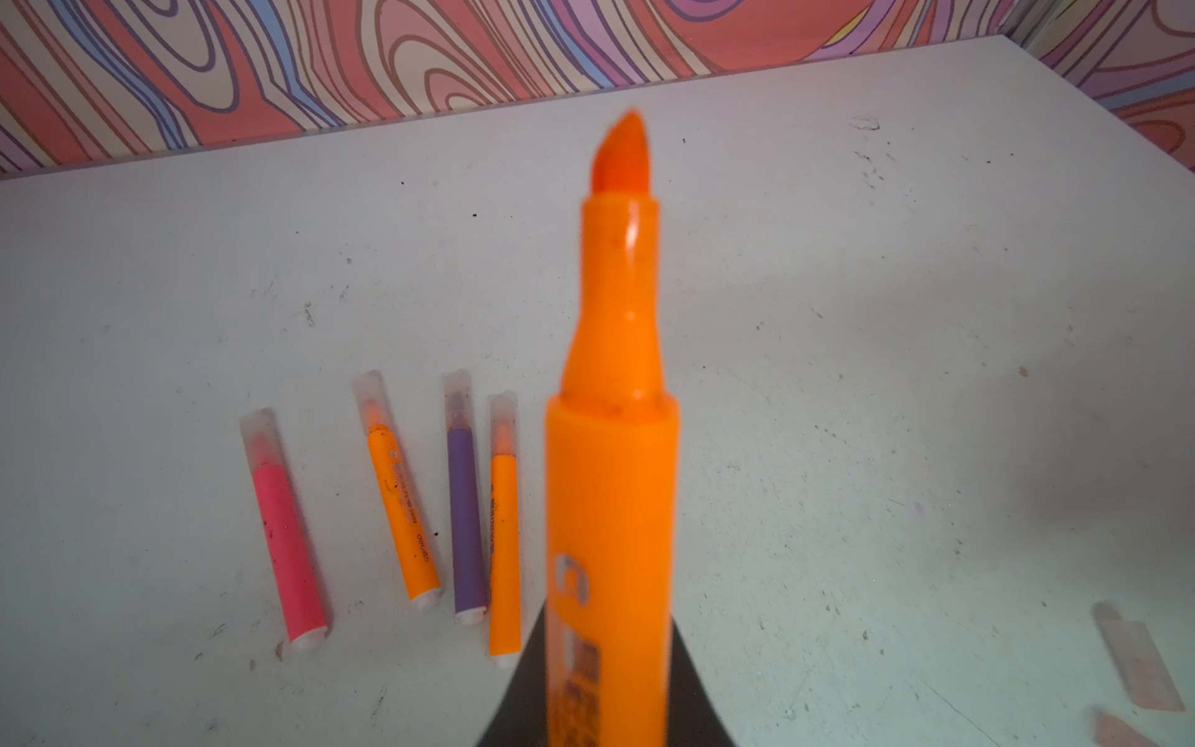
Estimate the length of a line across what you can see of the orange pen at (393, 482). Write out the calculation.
True size ≈ 14.7 cm
Edges: (362, 374), (429, 607)
Size in the image = √((429 - 362)² + (607 - 374)²) = 242 px
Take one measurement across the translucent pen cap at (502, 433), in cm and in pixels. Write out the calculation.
True size ≈ 3.8 cm
Edges: (502, 393), (503, 455)
Size in the image = √((503 - 502)² + (455 - 393)²) = 62 px
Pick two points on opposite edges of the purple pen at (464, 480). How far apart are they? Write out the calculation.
True size ≈ 14.0 cm
Edges: (458, 371), (472, 623)
Size in the image = √((472 - 458)² + (623 - 371)²) = 252 px
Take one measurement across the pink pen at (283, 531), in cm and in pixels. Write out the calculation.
True size ≈ 13.6 cm
Edges: (255, 412), (312, 647)
Size in the image = √((312 - 255)² + (647 - 412)²) = 242 px
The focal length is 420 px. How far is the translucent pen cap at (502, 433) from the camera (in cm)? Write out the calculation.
Depth = focal length × true size / size in the image = 420 × 3.8 / 62 = 25.7 cm
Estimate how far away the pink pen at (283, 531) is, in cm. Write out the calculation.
Depth = focal length × true size / size in the image = 420 × 13.6 / 242 = 23.6 cm
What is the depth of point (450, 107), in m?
0.450
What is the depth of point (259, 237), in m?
0.339
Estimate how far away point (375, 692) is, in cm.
20.3
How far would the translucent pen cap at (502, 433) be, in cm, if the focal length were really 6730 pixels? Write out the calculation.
Depth = focal length × true size / size in the image = 6730 × 3.8 / 62 = 412.5 cm
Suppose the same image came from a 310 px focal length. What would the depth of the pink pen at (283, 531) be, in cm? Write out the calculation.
Depth = focal length × true size / size in the image = 310 × 13.6 / 242 = 17.4 cm
